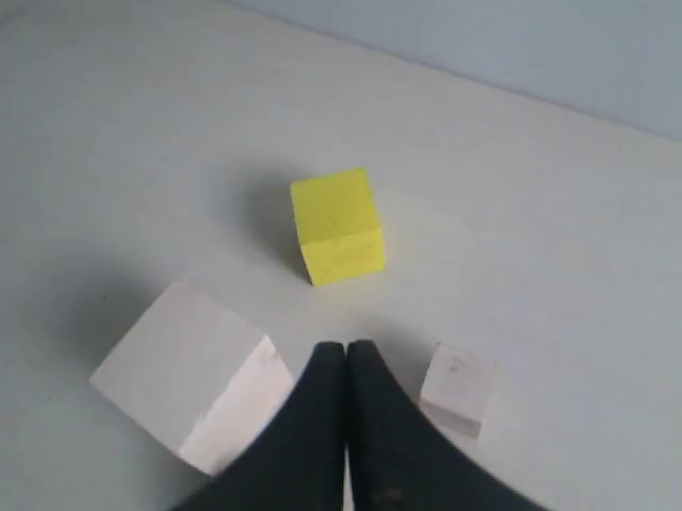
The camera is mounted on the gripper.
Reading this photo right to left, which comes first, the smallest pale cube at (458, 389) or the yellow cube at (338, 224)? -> the smallest pale cube
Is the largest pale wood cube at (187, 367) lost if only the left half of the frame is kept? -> no
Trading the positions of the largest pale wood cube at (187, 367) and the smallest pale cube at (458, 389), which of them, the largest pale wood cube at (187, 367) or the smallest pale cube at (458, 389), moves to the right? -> the largest pale wood cube
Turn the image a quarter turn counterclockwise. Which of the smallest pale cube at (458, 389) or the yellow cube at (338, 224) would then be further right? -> the smallest pale cube
